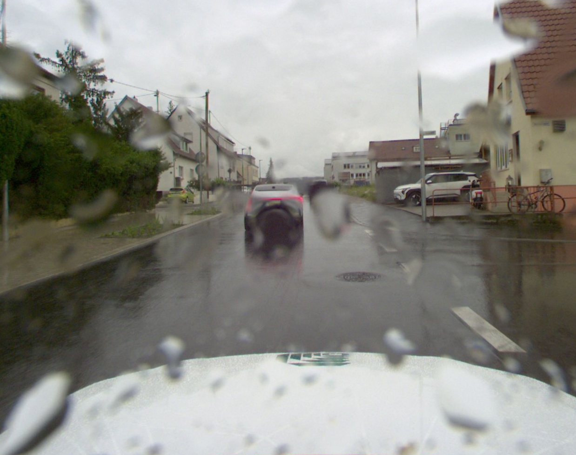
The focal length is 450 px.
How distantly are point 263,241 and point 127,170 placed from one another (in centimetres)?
910

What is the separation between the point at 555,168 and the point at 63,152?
1647 centimetres

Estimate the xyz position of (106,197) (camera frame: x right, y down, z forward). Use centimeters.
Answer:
(-770, -130, 1954)

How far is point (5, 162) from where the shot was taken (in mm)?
12344

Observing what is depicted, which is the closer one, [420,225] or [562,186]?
[420,225]

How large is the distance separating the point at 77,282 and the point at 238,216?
268 inches

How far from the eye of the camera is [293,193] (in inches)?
568

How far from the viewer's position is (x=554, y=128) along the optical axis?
14.9m

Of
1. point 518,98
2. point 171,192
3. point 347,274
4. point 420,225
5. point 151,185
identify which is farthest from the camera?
point 171,192

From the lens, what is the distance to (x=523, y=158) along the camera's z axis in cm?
1653

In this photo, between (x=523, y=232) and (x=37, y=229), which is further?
(x=37, y=229)

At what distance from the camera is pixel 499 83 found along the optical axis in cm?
2018

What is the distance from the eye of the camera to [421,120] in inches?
597

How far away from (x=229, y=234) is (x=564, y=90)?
12.5 metres

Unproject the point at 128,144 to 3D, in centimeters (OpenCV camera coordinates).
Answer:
(-810, -422, 2300)

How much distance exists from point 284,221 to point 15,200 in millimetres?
8277

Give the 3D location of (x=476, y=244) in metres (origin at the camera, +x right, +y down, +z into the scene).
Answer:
(7.27, 0.60, 17.17)

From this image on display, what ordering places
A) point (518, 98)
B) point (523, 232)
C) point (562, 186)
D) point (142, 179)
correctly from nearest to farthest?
1. point (523, 232)
2. point (562, 186)
3. point (518, 98)
4. point (142, 179)

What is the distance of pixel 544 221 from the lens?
14.2 metres

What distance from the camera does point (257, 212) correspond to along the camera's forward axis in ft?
46.9

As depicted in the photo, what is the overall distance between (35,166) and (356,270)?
11378mm

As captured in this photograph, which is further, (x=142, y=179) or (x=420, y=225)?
(x=142, y=179)

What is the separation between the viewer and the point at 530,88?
15.4m
